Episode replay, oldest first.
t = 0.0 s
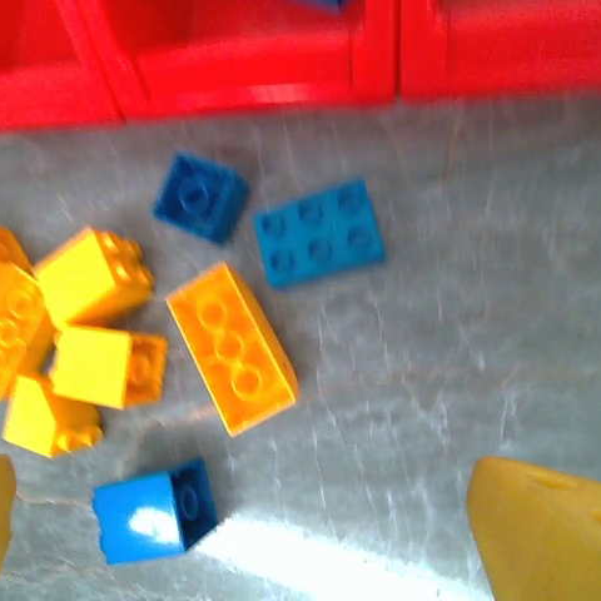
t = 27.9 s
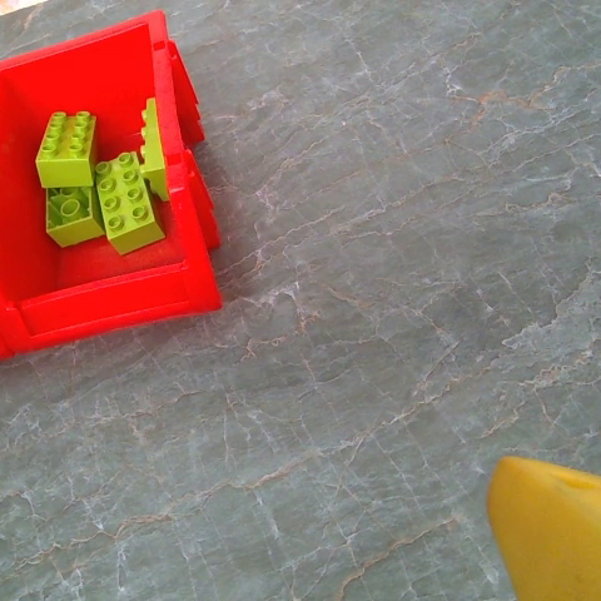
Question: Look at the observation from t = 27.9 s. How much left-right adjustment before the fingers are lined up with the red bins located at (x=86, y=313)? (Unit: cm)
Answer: 8cm left.

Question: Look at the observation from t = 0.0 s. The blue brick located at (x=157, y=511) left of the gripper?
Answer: Yes.

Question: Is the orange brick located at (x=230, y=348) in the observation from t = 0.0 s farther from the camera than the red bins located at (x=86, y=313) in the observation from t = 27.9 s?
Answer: No.

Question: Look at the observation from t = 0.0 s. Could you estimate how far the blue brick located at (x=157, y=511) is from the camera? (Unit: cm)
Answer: 19cm.

